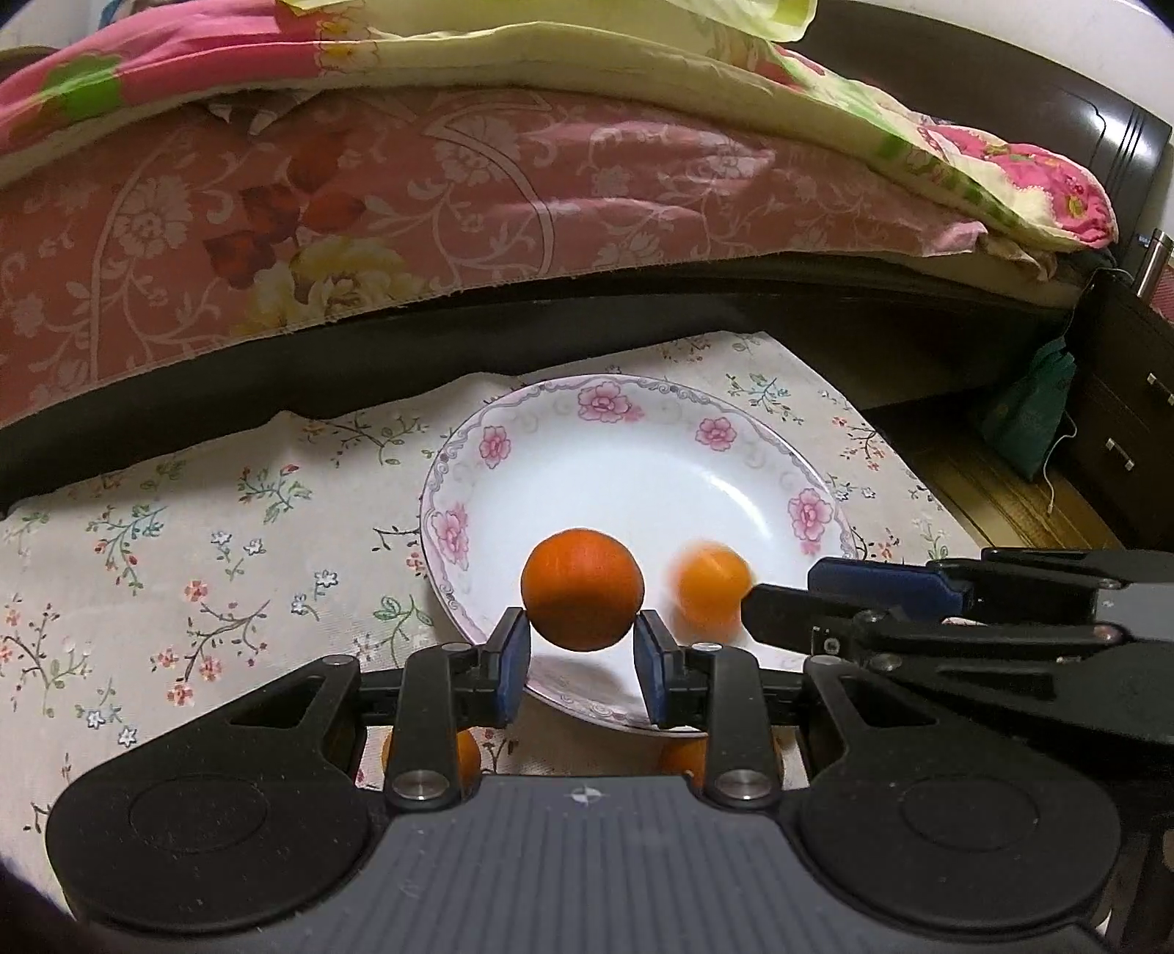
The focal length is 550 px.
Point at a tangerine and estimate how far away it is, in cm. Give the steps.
Location: (580, 577)
Edge pixels: (554, 644), (608, 535)
Apparent span = √((608 − 554)² + (644 − 535)²) = 122 px
Physical span ≈ 3.4 cm
Depth = focal length × physical span / apparent span = 550 × 3.4 / 122 = 15.3 cm
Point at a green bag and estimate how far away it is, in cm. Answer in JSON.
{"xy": [1017, 419], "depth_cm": 88.3}
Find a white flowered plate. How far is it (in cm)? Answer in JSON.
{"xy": [658, 465], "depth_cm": 27.2}
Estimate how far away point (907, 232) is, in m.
0.40
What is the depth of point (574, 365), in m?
0.33
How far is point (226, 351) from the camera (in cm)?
22.2
